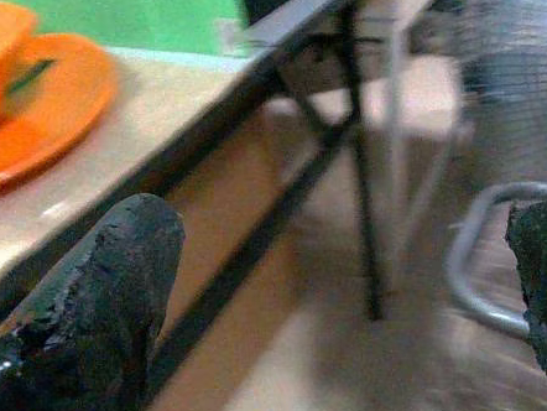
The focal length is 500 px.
Prompt: Quick one: how much further out is point (137, 72) than point (144, 129), in millimeters?
Response: Approximately 71 millimetres

Prompt: Point (146, 213) — depth, in millimeters?
Response: Approximately 87 millimetres

Prompt: Give me the range from the camera to point (266, 42). Give it in millimeters.
Response: Approximately 424 millimetres

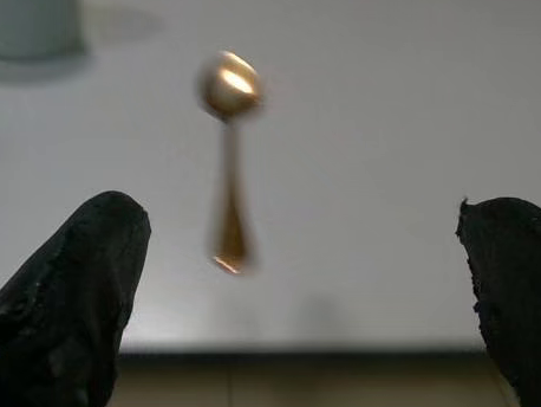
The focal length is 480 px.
Prompt: Quick one: how much further out is point (27, 77) than point (497, 363), in millimeters?
Response: Approximately 249 millimetres

Prompt: Point (484, 219) — depth, in millimeters?
Response: Approximately 91 millimetres

Prompt: Give me the range from the camera to point (53, 373). Give it in millimeters.
Response: Approximately 64 millimetres

